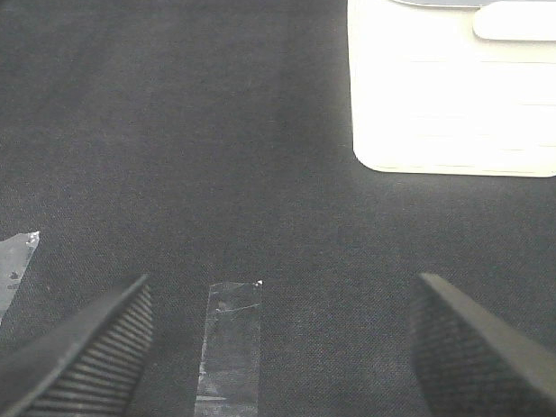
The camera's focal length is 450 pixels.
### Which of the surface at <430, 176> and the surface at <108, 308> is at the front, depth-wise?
The surface at <108, 308> is in front.

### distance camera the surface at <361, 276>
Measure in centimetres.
The surface at <361, 276> sits about 38.2 centimetres away.

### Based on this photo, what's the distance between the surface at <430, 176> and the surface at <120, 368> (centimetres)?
Around 39.6 centimetres.

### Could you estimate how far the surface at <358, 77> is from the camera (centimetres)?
Close to 39.0 centimetres.

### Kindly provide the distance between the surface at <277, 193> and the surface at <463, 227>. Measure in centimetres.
Estimated: 17.3 centimetres.

